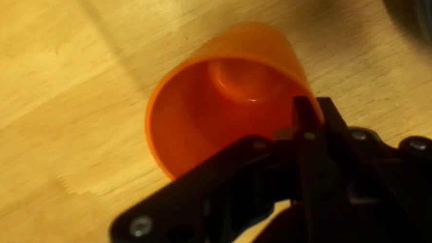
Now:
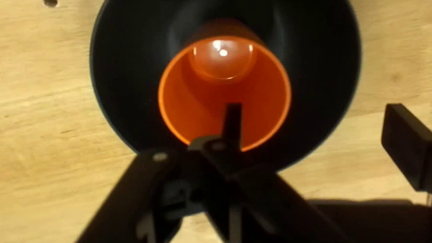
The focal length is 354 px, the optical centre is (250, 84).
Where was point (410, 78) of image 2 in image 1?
out of view
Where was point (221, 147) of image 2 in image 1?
on the gripper
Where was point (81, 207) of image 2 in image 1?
hidden
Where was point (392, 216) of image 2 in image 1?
on the gripper
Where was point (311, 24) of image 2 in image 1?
out of view
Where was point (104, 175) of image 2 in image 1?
hidden
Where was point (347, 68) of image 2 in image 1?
out of view
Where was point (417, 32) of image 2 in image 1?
out of view
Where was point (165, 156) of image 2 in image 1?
on the gripper
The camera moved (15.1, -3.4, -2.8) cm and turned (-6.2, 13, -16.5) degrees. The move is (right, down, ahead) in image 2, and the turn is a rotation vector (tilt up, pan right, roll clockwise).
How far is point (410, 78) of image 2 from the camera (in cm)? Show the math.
Same point in image 1: out of view, so can't triangulate
Estimated depth ~ 30.9 cm
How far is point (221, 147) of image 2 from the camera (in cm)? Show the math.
Same point in image 1: it moves with the camera, so can't triangulate
Estimated depth ~ 12.0 cm
